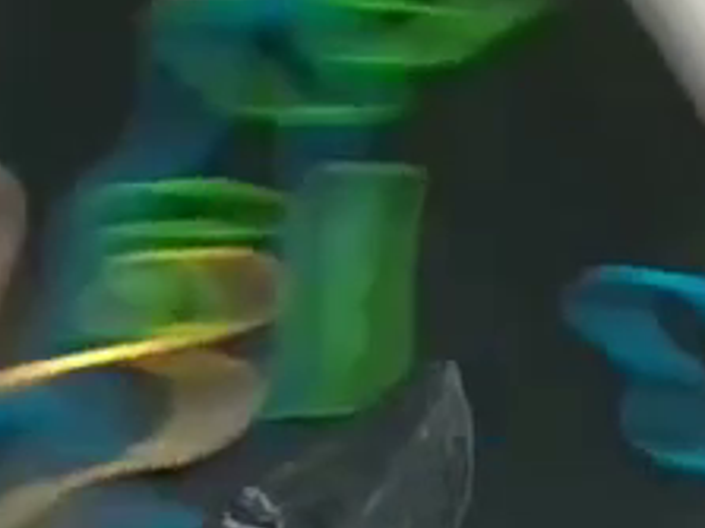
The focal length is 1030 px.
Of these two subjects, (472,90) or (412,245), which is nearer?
(412,245)

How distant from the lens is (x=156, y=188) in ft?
1.064

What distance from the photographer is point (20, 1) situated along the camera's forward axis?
1.159 feet

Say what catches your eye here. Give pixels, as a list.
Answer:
- blue band (681,355)

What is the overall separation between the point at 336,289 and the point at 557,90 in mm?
104

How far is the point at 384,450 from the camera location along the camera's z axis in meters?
0.083

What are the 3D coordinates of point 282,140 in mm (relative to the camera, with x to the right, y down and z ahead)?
(-20, -39, 333)

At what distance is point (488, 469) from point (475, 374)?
28mm

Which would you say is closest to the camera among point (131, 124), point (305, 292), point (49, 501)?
point (49, 501)

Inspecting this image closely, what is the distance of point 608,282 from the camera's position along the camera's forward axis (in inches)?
12.29

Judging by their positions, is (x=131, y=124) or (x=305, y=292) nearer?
(x=305, y=292)

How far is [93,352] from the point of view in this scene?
0.302 meters

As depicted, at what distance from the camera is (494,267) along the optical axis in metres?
0.315

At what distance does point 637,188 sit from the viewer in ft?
1.073

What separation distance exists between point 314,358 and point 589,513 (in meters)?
0.089

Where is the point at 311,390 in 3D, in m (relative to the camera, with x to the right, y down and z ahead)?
(-0.010, 0.035, 0.297)

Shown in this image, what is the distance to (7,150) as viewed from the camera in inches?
13.00

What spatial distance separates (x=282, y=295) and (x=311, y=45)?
90mm
